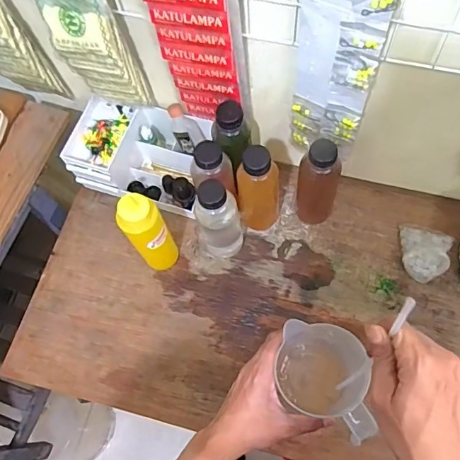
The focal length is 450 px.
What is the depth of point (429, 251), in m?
0.745
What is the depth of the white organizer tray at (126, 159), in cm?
80.6
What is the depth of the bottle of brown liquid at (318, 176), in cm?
72.3
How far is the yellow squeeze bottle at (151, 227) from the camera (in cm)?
70.0
